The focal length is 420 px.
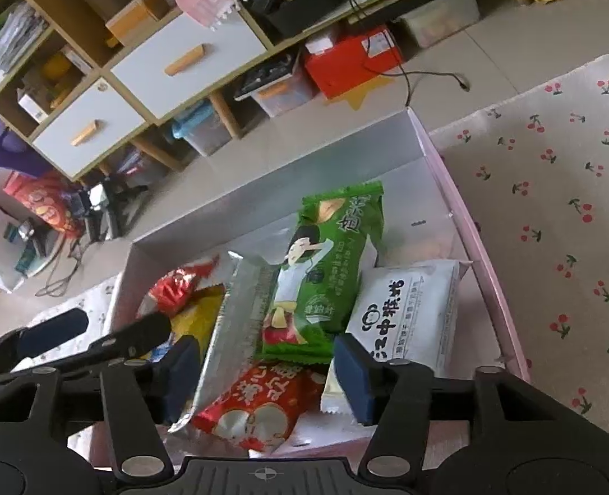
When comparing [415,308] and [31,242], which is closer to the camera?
[415,308]

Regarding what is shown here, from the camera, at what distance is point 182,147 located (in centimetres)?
122.4

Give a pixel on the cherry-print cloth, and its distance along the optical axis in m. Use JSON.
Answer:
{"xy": [603, 204], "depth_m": 0.196}

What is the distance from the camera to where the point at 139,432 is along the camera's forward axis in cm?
6.4

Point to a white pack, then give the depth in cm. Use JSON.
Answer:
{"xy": [406, 311], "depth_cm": 18.4}

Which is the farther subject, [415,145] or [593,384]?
[415,145]

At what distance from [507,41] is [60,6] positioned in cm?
109.7

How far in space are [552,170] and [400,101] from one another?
0.700 m

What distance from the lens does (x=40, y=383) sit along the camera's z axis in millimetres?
74

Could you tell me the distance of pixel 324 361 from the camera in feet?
0.671

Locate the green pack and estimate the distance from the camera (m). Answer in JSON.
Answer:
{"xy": [322, 272], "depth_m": 0.214}

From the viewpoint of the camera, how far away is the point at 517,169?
24.2 centimetres

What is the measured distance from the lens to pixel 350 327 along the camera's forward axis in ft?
0.641

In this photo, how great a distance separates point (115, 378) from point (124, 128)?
1137 millimetres

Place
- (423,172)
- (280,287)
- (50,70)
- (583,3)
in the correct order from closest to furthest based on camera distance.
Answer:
1. (280,287)
2. (423,172)
3. (583,3)
4. (50,70)

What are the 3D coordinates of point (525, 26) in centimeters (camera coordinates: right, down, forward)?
(53.7, -51.6, 79.1)

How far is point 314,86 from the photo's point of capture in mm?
1051

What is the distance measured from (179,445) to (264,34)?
910mm

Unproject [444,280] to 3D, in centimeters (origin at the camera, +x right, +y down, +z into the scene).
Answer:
(6.4, 1.5, 18.4)

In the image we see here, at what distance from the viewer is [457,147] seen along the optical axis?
0.279 m

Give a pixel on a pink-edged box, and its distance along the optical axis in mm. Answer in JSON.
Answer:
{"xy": [466, 223], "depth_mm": 193}
